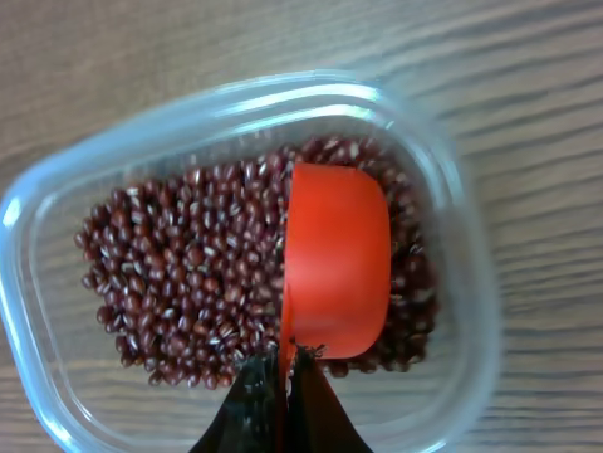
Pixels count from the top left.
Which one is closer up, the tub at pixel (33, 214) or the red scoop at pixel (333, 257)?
It's the red scoop.
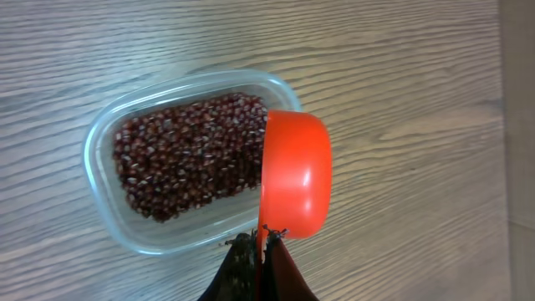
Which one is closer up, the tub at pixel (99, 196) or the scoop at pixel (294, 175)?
It's the scoop.
